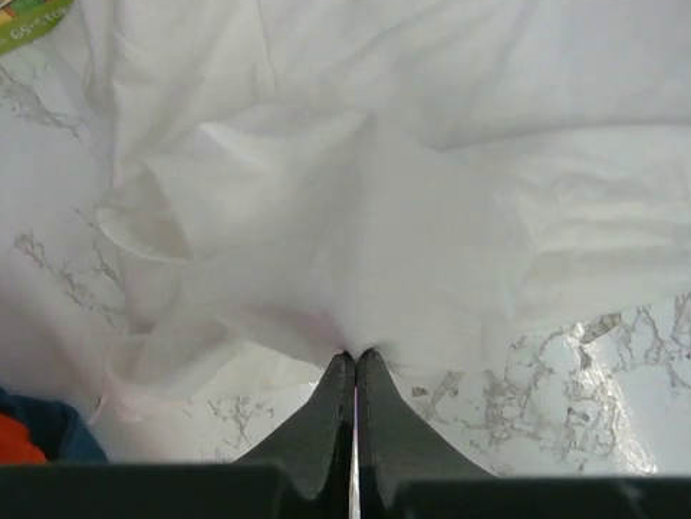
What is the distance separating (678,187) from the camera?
300 millimetres

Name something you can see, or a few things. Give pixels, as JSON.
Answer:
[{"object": "white t-shirt", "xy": [470, 163]}]

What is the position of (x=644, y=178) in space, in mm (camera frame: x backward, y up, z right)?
(-301, 44, 162)

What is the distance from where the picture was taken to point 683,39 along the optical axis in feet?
0.996

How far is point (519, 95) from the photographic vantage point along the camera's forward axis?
30.8 cm

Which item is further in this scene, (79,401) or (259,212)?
(79,401)

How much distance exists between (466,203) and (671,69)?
0.549ft

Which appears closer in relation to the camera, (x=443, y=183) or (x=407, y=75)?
(x=443, y=183)

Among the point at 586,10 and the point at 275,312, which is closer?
the point at 275,312

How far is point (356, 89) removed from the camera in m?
0.315

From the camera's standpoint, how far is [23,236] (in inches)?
12.74

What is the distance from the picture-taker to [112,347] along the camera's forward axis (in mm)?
311

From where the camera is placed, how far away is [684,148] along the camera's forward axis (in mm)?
300

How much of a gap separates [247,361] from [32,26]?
0.707 feet

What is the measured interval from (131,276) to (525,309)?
21.7 centimetres

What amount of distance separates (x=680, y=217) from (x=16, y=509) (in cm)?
33.5

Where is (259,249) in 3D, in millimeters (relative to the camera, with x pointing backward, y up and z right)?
(-214, 4, -32)

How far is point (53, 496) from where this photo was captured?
3.3 cm
